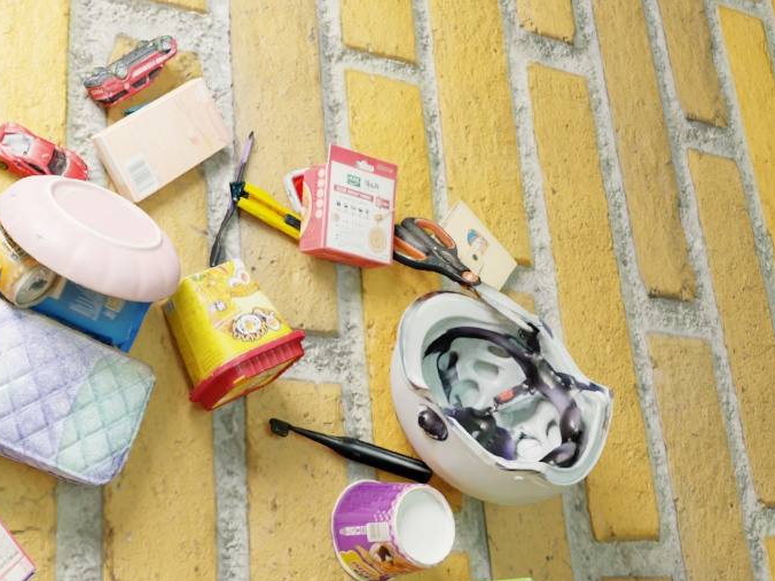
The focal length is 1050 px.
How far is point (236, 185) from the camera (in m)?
1.209
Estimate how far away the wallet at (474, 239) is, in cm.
136.7
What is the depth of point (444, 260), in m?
1.256
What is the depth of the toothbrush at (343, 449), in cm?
117.4
